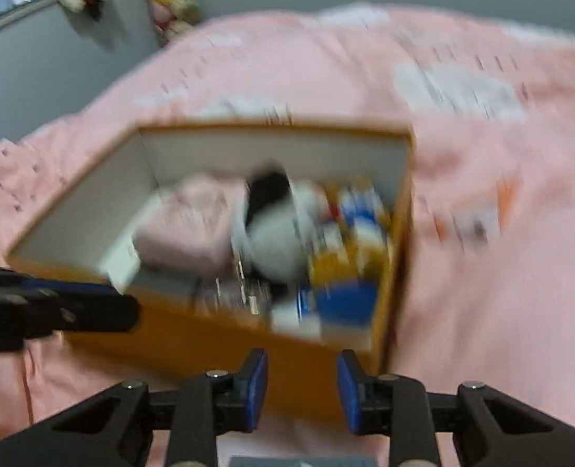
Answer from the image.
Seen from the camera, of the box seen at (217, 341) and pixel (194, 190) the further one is pixel (194, 190).
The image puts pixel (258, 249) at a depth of 302 millimeters.
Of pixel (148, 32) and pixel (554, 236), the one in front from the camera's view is pixel (554, 236).
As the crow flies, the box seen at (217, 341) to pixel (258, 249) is 107 millimeters.
